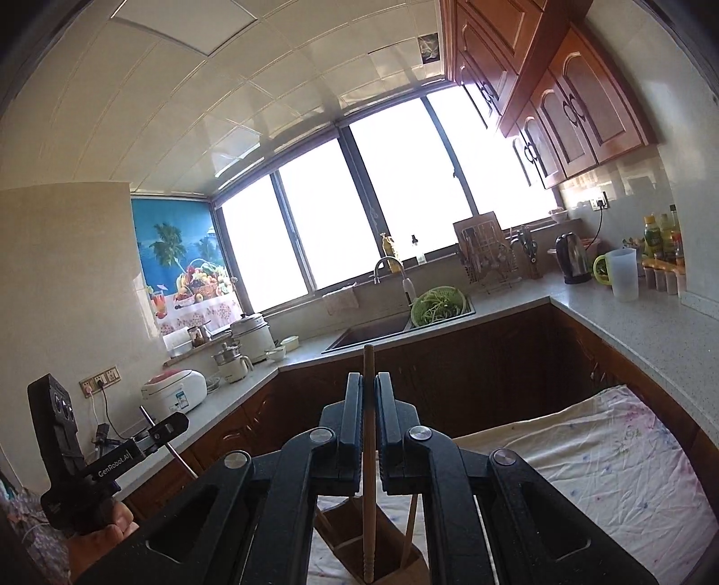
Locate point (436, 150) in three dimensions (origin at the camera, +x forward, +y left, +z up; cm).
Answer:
(165.1, -48.8, 109.0)

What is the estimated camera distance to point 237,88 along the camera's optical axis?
978 millimetres

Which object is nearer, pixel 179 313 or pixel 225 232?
pixel 179 313

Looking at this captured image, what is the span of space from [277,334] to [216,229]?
112.2 centimetres

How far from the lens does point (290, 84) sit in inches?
44.81

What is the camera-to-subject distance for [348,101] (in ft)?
5.020

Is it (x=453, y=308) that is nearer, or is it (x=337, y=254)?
(x=453, y=308)

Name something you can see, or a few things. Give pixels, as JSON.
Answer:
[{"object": "round wooden chopstick", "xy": [369, 472]}, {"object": "flowered cloth", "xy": [619, 463]}, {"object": "light wooden chopstick", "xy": [369, 503]}]

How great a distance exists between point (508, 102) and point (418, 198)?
0.955 meters

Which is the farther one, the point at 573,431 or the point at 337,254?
the point at 337,254

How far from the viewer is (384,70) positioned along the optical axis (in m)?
1.232

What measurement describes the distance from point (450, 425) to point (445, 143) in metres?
1.758

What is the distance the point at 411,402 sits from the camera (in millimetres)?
1296

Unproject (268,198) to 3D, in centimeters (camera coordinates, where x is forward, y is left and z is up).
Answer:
(207.3, 80.9, 91.7)

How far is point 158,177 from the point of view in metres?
1.388

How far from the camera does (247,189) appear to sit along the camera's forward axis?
2.108 m

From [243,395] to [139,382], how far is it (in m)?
0.664

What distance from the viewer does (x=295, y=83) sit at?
113.7cm
